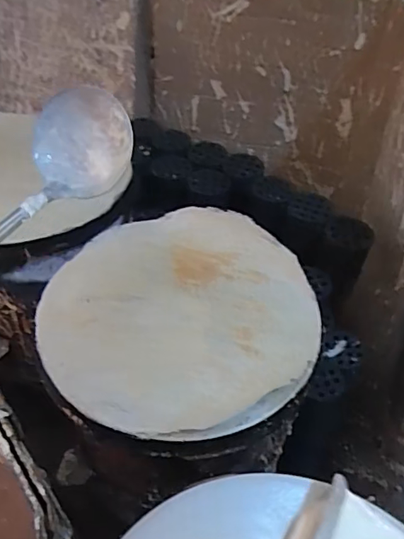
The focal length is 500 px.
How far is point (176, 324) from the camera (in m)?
0.666
